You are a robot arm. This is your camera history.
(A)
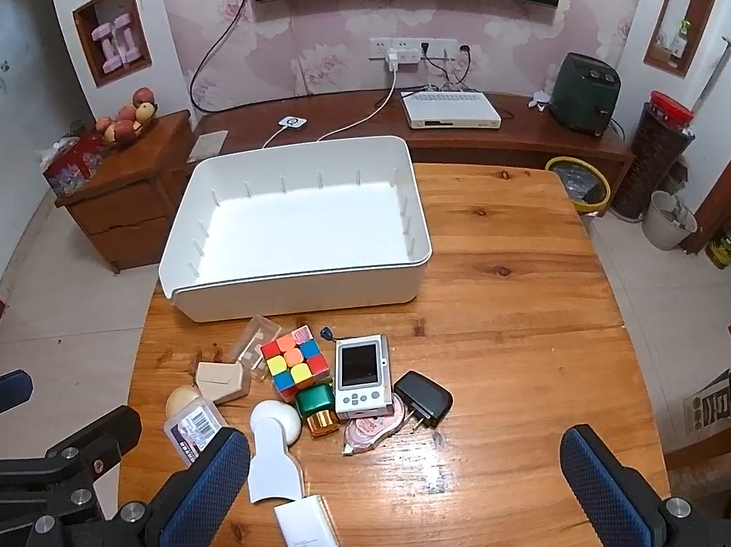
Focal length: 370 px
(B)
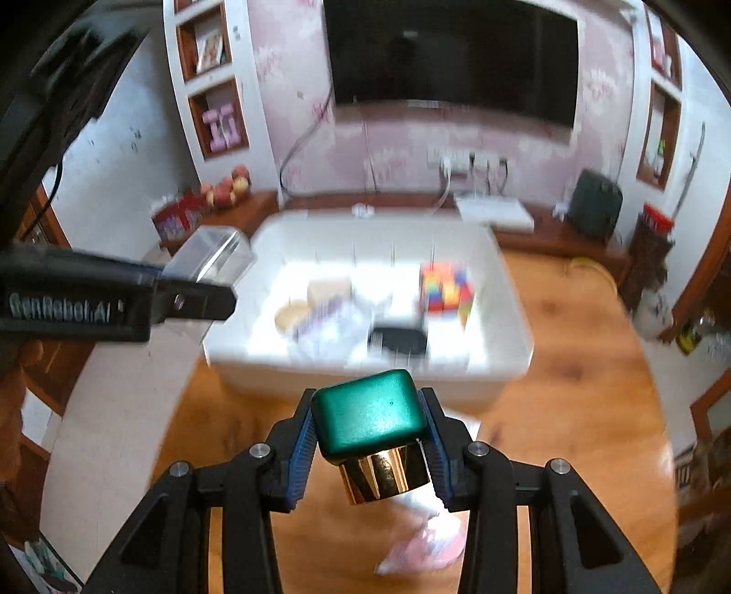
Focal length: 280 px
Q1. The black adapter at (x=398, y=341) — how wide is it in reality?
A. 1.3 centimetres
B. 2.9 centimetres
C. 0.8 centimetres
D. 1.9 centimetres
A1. B

